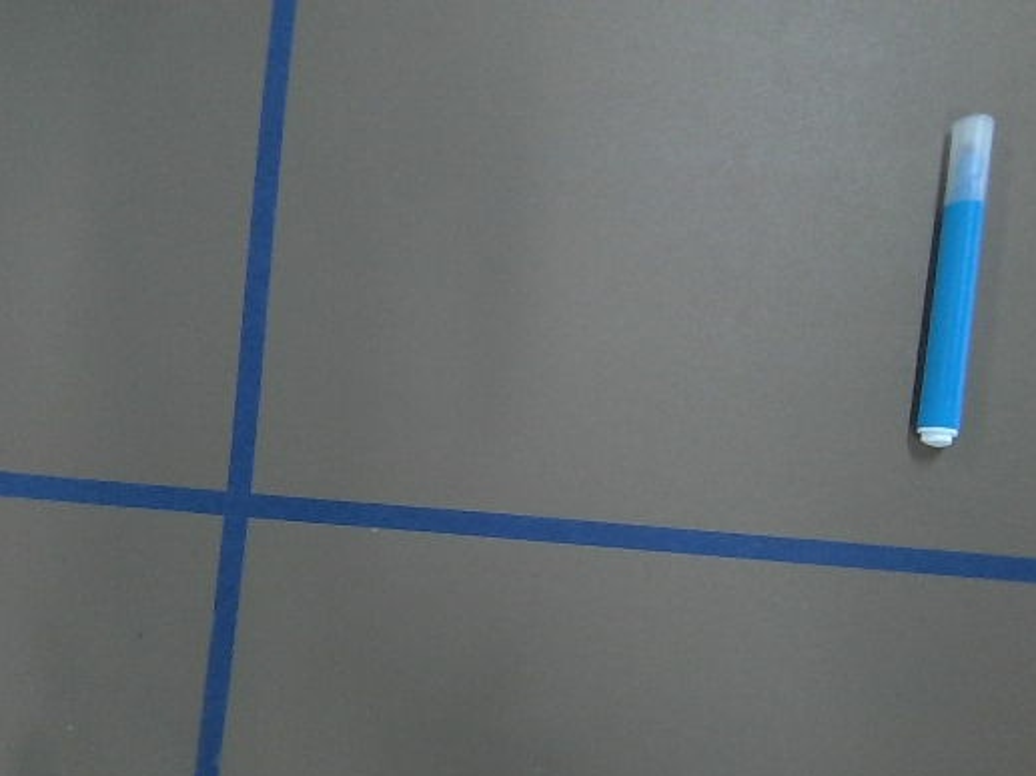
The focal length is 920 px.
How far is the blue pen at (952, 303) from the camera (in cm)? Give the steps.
Real span ≈ 13.6 cm
Opposite edges: (936, 446), (974, 116)
Apparent span = sqrt((974 - 936)^2 + (446 - 116)^2) = 332 px
Depth = focal length * real span / apparent span = 920 * 13.6 / 332 = 37.7 cm
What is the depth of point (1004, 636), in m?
0.372
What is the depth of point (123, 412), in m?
0.385
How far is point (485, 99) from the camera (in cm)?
38.9
